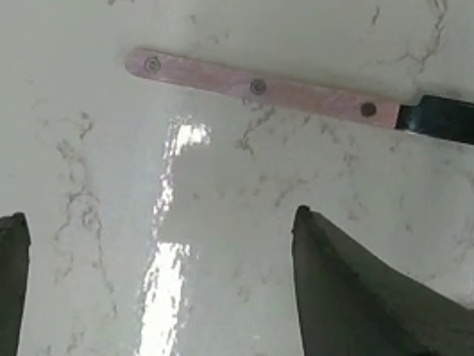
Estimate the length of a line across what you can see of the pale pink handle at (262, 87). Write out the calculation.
Actual size ≈ 11.6 cm
Edge pixels: (126, 60), (396, 115)
Size in the image = √((396 - 126)² + (115 - 60)²) = 276 px
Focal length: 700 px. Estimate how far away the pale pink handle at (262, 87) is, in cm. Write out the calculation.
Distance = focal length × actual size / size in the image = 700 × 11.6 / 276 = 29.4 cm
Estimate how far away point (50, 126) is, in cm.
31.3
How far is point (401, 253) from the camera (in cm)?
29.6
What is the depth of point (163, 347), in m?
0.309
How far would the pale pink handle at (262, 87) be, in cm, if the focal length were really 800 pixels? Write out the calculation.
Distance = focal length × actual size / size in the image = 800 × 11.6 / 276 = 33.6 cm
